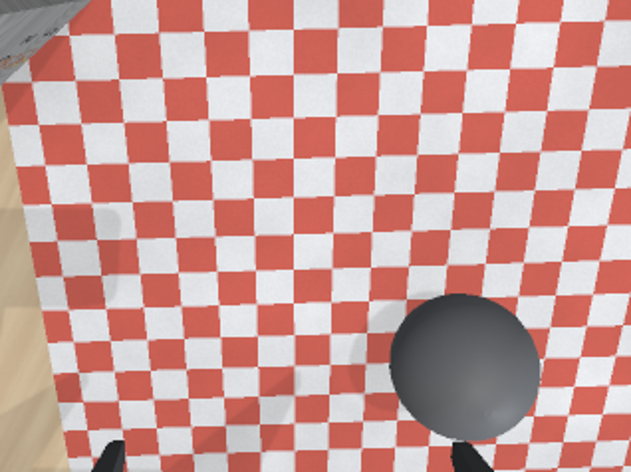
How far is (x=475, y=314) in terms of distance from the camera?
7.02 inches

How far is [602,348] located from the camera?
221 mm

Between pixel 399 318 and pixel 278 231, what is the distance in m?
0.05

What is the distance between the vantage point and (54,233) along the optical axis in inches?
7.20

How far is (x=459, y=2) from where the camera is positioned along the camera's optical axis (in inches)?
6.67

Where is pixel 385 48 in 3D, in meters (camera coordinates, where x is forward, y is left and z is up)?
(0.172, -0.019, 0.052)

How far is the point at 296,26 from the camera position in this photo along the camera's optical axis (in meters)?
0.17

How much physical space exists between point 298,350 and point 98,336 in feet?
0.22

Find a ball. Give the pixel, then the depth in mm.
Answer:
(465, 367), 170 mm

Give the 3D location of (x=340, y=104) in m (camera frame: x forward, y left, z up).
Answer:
(0.177, -0.006, 0.038)

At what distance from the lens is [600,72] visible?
0.18 m

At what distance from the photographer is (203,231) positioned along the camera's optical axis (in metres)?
0.19

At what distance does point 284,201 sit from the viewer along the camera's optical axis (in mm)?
187
